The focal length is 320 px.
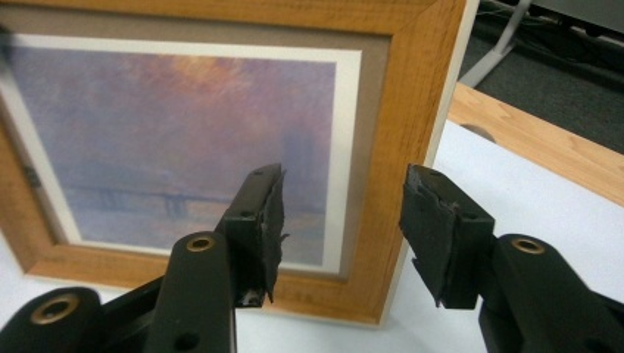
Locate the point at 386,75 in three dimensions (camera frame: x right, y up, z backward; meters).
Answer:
(0.030, 0.040, -0.128)

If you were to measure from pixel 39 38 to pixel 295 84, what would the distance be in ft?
0.36

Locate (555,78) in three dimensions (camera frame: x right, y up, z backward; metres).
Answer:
(1.083, 0.432, -1.407)

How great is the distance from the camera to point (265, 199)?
80 mm

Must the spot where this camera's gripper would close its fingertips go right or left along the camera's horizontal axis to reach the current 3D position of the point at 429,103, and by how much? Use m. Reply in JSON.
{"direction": "right", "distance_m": 0.039}

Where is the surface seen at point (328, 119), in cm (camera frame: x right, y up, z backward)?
(0.7, 2.2, -12.8)

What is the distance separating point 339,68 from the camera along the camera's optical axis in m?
0.13

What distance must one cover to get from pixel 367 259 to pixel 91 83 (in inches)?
6.25

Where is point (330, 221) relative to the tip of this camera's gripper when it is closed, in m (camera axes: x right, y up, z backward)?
(0.001, -0.017, -0.054)

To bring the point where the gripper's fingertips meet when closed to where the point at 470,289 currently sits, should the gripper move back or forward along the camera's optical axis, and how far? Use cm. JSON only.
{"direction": "back", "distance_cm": 3.9}

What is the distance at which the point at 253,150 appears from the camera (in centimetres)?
13.6

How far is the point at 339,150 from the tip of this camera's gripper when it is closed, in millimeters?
32

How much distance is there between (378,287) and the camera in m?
0.18

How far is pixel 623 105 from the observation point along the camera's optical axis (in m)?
1.31

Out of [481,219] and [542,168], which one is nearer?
[481,219]

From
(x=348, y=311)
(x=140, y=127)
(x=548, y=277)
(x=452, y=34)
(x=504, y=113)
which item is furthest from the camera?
(x=504, y=113)

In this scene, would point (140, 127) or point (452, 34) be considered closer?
point (452, 34)

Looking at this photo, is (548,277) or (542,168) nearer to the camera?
(548,277)

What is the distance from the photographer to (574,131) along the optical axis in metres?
1.22

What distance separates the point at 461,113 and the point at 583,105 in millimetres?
1349

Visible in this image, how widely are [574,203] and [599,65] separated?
1.68 metres

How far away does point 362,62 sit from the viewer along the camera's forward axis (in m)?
0.13

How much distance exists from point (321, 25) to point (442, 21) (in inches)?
1.73

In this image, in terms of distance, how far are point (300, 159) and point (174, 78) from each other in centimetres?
6.5

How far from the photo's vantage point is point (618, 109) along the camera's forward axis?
4.243 feet

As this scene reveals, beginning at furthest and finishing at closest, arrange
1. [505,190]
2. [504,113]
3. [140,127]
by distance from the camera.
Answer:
[504,113]
[505,190]
[140,127]

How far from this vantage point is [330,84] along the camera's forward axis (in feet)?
0.43
